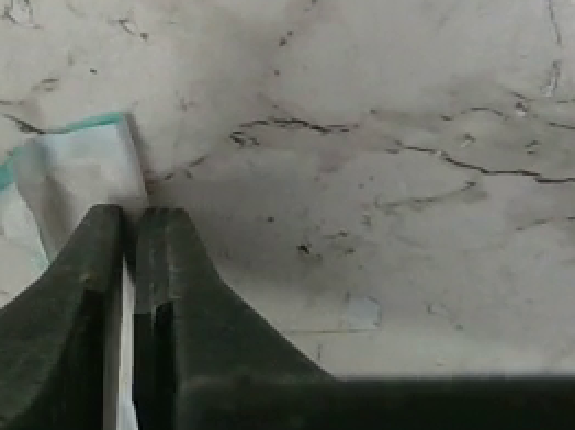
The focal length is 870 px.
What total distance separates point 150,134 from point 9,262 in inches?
1.68

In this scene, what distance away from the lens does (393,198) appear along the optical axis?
0.142m

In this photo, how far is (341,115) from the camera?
0.442ft

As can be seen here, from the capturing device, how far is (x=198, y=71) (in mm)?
134

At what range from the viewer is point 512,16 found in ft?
0.402

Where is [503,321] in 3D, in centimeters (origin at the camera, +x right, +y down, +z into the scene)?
(3.5, 1.7, 15.2)

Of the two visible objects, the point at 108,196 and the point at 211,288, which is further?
the point at 108,196

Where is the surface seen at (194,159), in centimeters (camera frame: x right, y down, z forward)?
(-1.6, -0.9, 14.3)

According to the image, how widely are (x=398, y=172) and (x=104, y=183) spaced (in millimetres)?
50

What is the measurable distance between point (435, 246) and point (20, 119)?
0.072m

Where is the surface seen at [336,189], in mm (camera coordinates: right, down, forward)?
(8, -4, 142)

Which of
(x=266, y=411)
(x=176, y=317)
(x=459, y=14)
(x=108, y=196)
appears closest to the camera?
(x=266, y=411)

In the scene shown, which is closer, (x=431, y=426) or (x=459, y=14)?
(x=431, y=426)

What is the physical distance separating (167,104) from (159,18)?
0.048ft

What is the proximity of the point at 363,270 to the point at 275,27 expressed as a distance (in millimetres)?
46

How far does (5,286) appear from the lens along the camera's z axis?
0.542 feet

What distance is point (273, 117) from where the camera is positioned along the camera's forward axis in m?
0.137

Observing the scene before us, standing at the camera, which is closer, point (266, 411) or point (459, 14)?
point (266, 411)

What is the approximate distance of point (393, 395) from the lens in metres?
0.036

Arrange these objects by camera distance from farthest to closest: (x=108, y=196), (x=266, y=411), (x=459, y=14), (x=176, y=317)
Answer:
1. (x=108, y=196)
2. (x=459, y=14)
3. (x=176, y=317)
4. (x=266, y=411)

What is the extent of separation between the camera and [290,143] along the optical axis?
13.9 cm

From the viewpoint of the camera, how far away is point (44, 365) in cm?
8.0

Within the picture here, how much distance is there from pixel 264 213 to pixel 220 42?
3.1 centimetres
